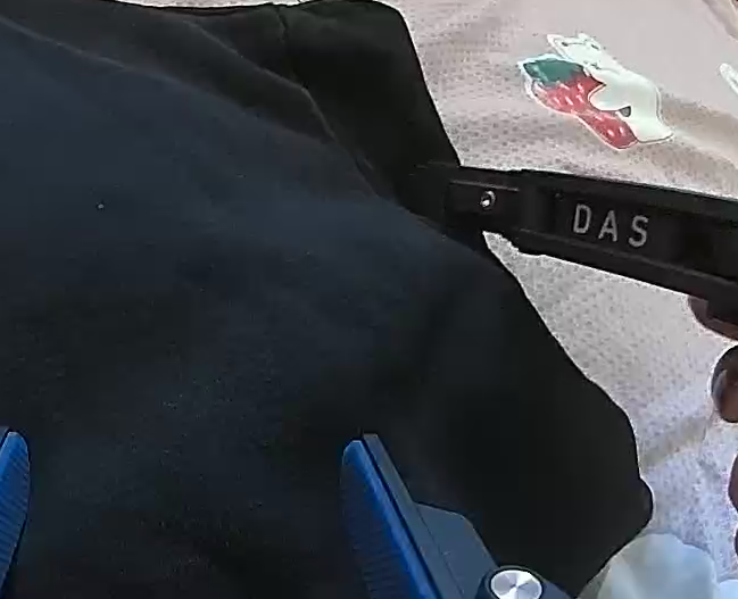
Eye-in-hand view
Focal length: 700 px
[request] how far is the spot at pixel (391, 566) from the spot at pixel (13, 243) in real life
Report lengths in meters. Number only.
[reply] 0.095
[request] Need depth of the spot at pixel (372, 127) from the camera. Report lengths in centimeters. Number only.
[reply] 21.9
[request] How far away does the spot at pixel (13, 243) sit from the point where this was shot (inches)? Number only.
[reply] 4.9
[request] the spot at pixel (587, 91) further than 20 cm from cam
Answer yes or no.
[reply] yes
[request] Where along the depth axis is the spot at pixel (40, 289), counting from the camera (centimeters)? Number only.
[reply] 12.4
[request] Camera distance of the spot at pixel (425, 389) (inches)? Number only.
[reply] 6.2
